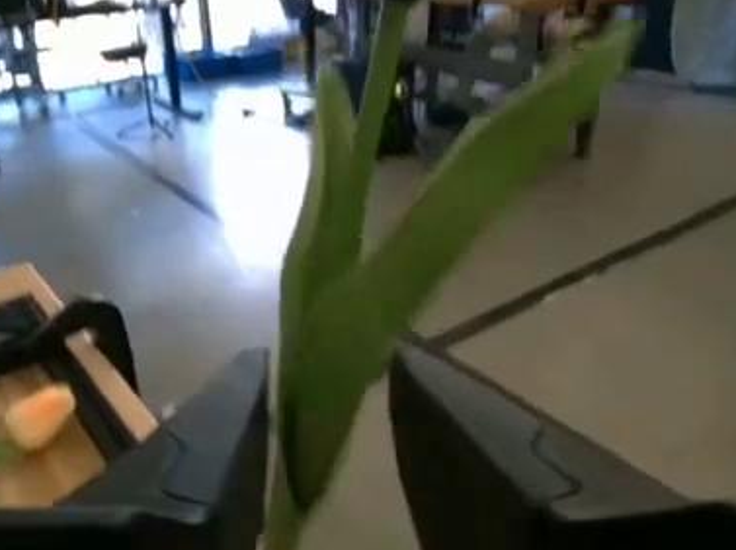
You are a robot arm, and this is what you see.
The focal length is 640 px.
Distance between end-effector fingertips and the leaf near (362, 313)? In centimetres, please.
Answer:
1.6 cm
